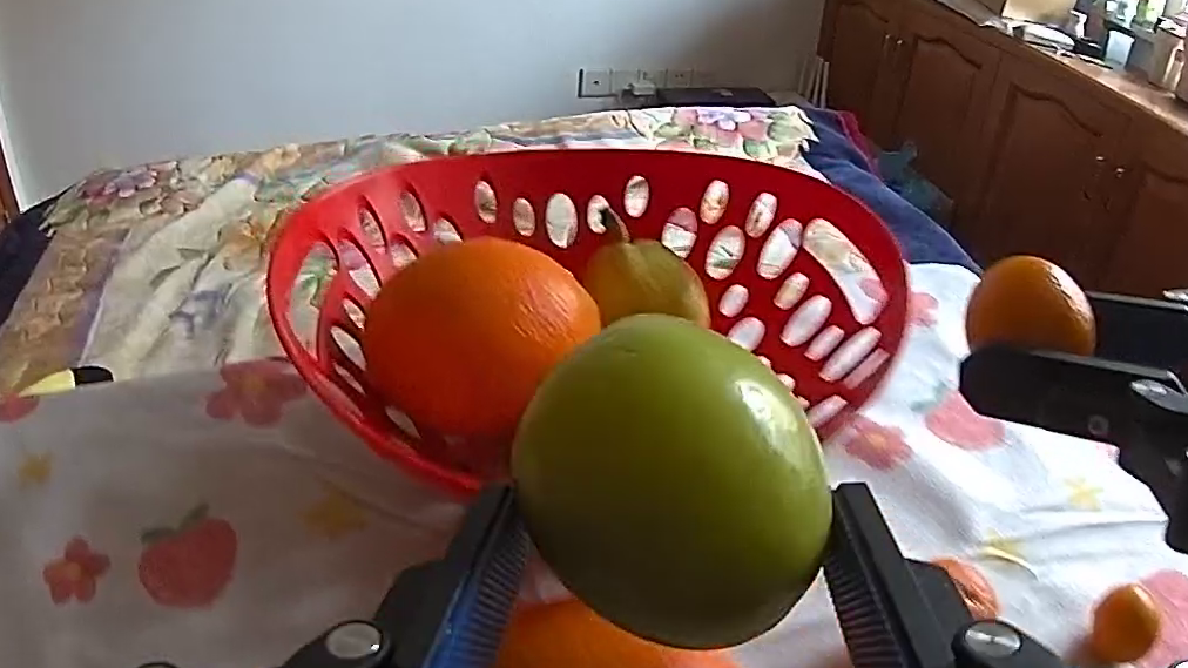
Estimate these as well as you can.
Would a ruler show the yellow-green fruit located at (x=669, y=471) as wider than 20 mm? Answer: Yep.
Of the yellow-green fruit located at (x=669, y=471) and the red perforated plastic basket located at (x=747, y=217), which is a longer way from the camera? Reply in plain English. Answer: Looking at the yellow-green fruit located at (x=669, y=471) and the red perforated plastic basket located at (x=747, y=217), the one further back is the red perforated plastic basket.
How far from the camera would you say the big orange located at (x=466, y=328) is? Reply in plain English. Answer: The distance between the camera and the big orange located at (x=466, y=328) comes out to 249 mm.
